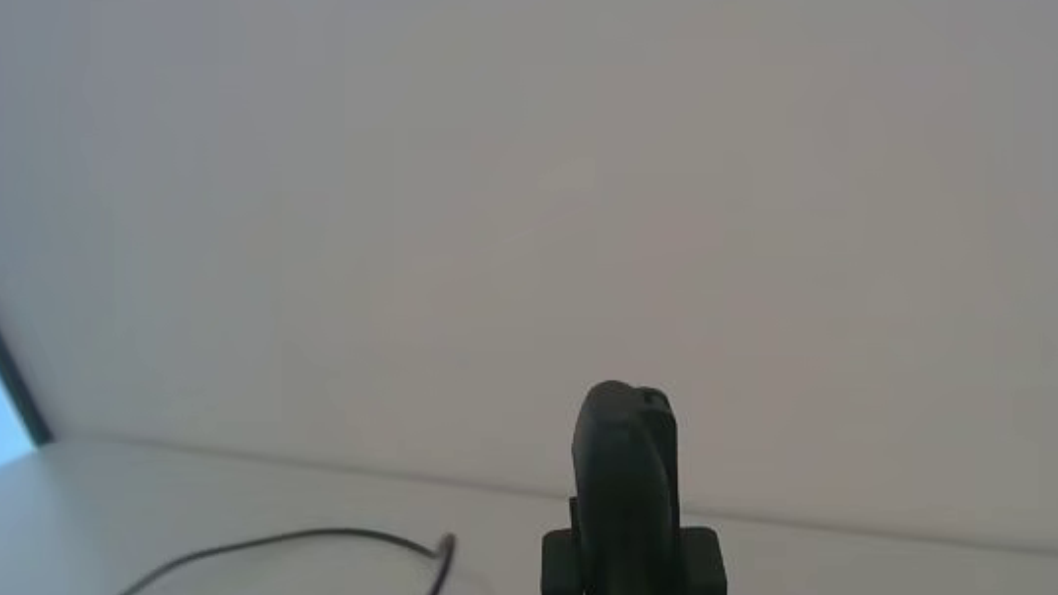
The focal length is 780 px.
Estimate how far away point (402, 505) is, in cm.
61.1
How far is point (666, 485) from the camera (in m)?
0.16
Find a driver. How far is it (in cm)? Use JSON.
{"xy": [621, 493], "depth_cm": 15.4}
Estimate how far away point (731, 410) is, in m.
0.51
